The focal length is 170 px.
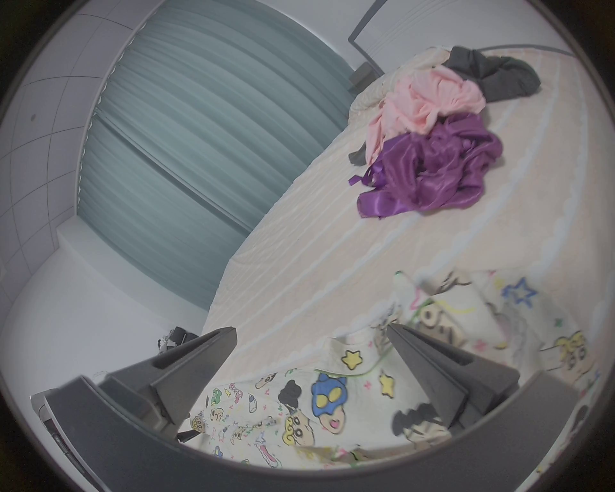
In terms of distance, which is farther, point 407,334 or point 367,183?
point 367,183

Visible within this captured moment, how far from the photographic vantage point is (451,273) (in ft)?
0.409

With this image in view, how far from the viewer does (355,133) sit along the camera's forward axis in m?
0.637

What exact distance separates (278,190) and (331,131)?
687 mm

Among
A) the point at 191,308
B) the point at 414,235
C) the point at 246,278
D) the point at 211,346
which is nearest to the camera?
the point at 211,346

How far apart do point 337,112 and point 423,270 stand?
4.941 feet

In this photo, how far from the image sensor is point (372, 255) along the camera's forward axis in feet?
0.724

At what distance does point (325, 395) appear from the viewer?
0.126 metres

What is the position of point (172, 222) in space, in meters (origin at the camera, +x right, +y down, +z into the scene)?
(-1.420, -0.251, 1.446)

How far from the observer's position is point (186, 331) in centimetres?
176.5

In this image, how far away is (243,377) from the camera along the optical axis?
27.3 centimetres

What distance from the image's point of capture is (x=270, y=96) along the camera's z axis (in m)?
1.012

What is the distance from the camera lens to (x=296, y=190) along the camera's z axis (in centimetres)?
87.1

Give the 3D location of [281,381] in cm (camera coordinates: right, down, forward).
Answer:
(-3.7, 19.2, 19.4)

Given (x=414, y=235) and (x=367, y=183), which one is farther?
(x=367, y=183)

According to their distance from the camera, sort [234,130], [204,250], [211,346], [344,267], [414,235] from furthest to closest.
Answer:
[204,250] > [234,130] > [344,267] > [414,235] > [211,346]

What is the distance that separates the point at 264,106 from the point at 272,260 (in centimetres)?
128.8

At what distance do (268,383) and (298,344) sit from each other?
8.5 centimetres

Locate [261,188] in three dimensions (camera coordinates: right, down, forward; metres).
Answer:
(-0.402, -0.516, 1.404)

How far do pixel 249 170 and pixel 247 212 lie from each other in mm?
392

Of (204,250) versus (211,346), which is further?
(204,250)

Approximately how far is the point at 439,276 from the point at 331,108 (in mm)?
1520

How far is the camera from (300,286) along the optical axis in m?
0.315
